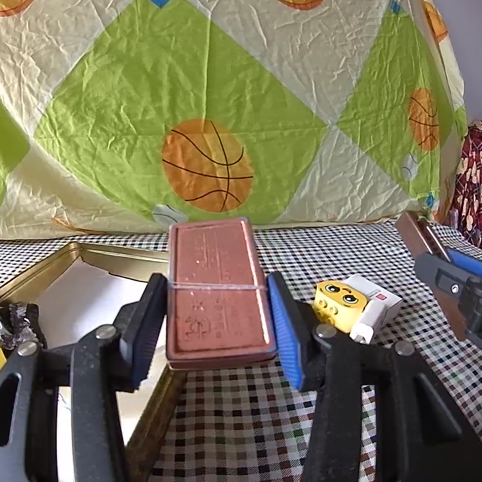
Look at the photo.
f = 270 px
(1) Going by the image alone, is the pink case at pixel (222, 327) on the right or the left of the yellow face toy?
Solution: left
(2) Is the pink case at pixel (222, 327) too wide for fingers limited to a 9 cm opening? True or false?
Solution: false
(3) The pink case at pixel (222, 327) is fixed in place. Closer to the camera or farther from it: which way does the gold tray at pixel (27, 284) have to go to reach it?
Solution: closer
